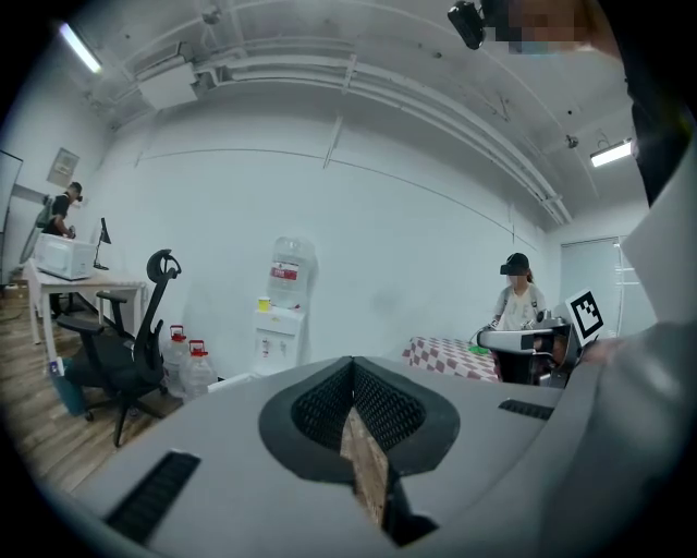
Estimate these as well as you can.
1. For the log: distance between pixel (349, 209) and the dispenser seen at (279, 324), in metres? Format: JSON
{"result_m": 1.00}
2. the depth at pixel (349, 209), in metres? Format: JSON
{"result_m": 1.28}
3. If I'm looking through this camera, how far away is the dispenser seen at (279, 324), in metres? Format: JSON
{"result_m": 0.91}
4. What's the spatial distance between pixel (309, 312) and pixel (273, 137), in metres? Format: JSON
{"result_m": 1.61}
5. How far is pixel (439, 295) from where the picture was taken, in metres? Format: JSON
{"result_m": 1.39}
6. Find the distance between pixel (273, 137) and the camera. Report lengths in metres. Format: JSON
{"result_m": 1.17}
